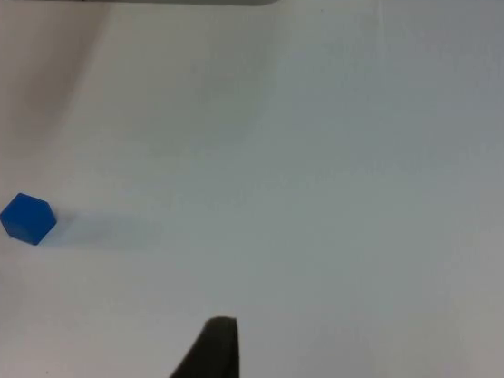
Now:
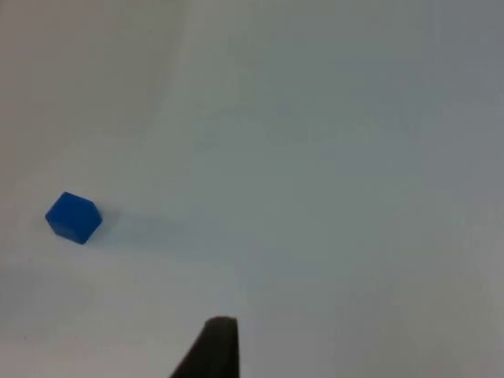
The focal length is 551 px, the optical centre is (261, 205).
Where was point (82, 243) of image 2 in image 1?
[35, 244]
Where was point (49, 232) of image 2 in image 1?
[2, 232]
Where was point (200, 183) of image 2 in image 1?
[157, 188]
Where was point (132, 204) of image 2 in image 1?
[89, 206]
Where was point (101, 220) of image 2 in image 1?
[55, 222]
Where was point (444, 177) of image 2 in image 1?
[389, 183]
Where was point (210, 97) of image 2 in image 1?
[169, 110]
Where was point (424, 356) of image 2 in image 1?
[371, 344]
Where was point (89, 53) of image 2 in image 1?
[50, 69]
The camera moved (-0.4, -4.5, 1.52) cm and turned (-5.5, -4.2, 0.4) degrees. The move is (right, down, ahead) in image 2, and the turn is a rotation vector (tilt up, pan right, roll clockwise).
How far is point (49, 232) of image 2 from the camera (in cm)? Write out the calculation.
Match in image 1: (2, 232)
Lens distortion: small
Without the rotation = (2, 232) rotated by (5.5, 4.2, -0.4) degrees = (50, 181)
Disparity in y = 181 - 232 = -51 px
Pixels from centre = 181 - 205 = -24 px
Depth = (focal length * move down - pixels from centre * move ahead) / disparity = (551 * (-4.5) - (-24) * 1.52) / (-51) = (-2479.5 - (-36.48)) / (-51) = -2443.02 / (-51) = 47.9 cm
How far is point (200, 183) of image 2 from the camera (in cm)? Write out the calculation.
Match in image 1: (157, 188)
Lens distortion: small
Without the rotation = (157, 188) rotated by (5.5, 4.2, -0.4) degrees = (197, 136)
Disparity in y = 136 - 183 = -47 px
Pixels from centre = 136 - 205 = -69 px
Depth = (focal length * move down - pixels from centre * move ahead) / disparity = (551 * (-4.5) - (-69) * 1.52) / (-47) = (-2479.5 - (-104.88)) / (-47) = -2374.62 / (-47) = 50.5 cm
